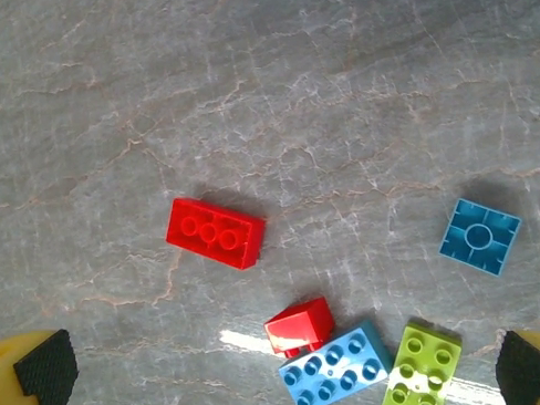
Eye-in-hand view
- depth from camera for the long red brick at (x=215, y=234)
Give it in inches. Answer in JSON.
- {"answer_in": 11.3}
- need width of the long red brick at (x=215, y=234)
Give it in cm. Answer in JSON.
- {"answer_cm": 3.5}
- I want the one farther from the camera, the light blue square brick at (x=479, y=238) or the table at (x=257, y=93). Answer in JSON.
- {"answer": "table"}
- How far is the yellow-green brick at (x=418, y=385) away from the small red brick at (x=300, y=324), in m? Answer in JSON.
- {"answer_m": 0.076}
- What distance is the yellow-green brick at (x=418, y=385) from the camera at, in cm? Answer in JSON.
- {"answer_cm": 24.8}
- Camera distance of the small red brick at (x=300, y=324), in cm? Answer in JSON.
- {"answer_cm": 25.3}
